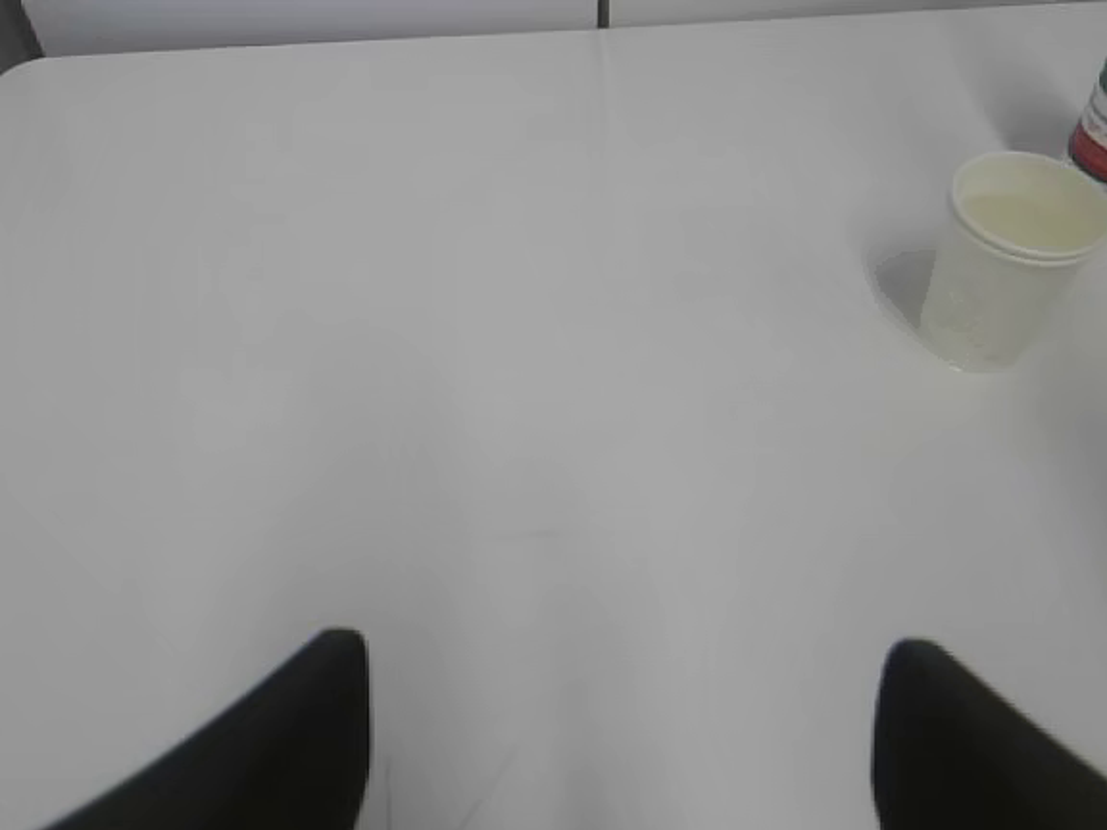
gripper aperture needed for the cup?
=> ~0.059 meters
Need depth of the cup from the camera.
=> ~0.417 meters
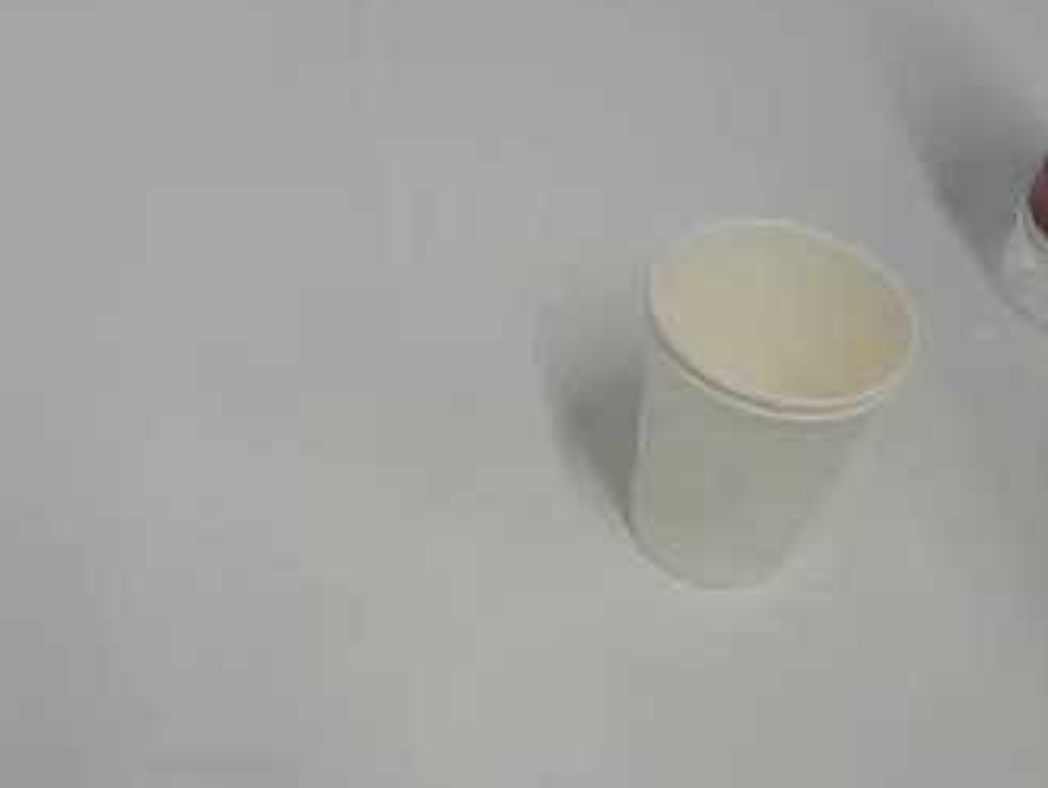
Need depth of the cup from the camera.
=> ~0.444 meters
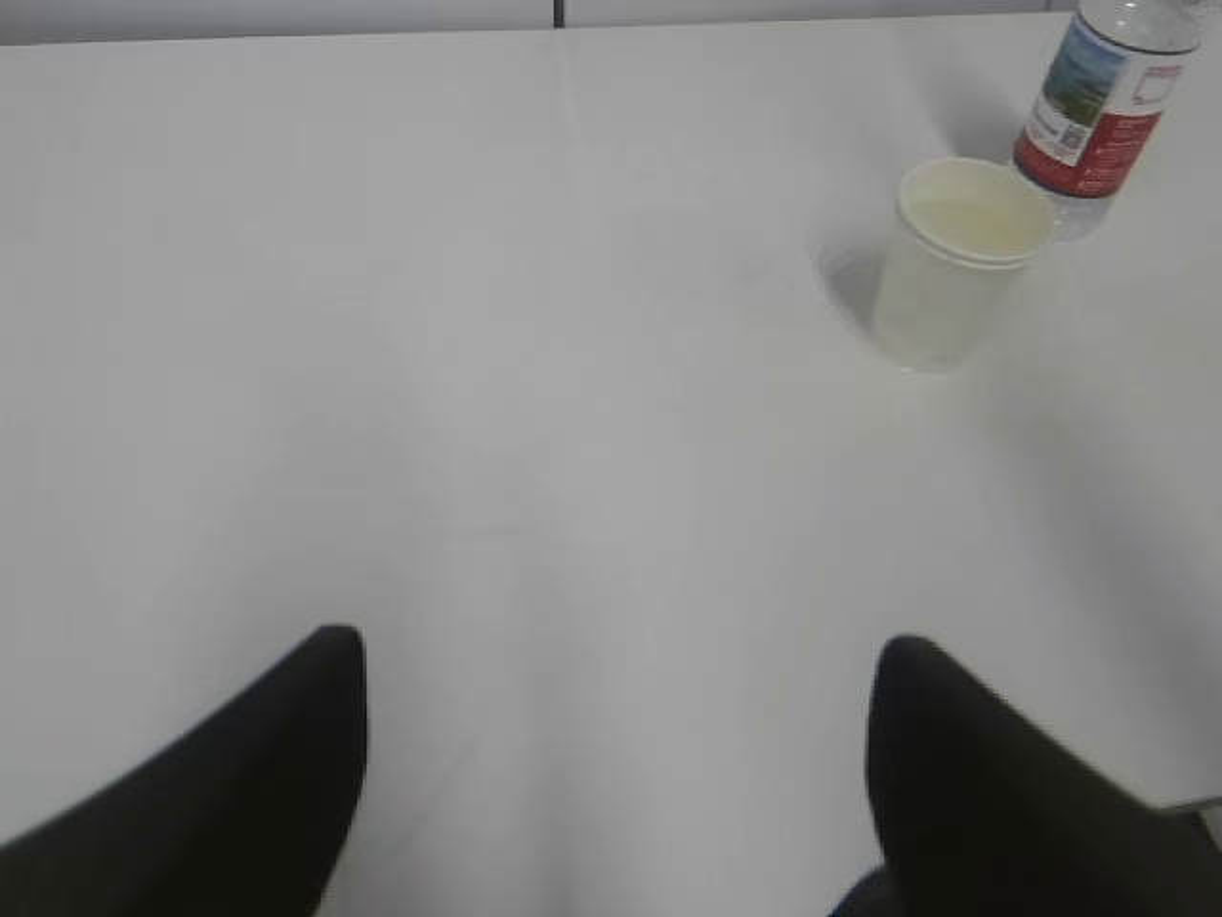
Need depth of the bottle from the camera.
=> ~0.443 meters
